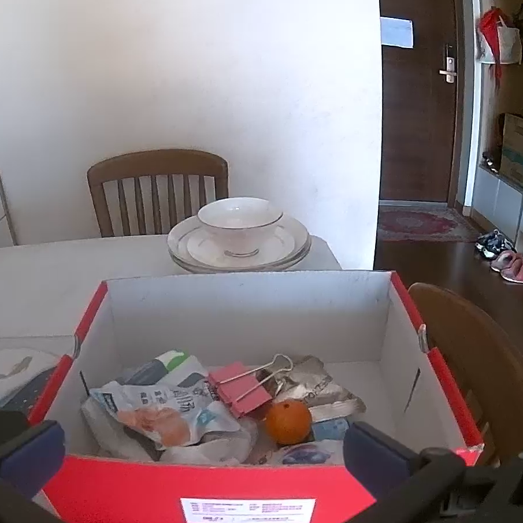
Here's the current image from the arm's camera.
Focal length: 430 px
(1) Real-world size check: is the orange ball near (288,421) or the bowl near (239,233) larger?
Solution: bowl
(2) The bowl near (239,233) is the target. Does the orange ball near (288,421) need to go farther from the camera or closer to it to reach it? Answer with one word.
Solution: farther
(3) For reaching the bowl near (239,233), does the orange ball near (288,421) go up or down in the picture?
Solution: up
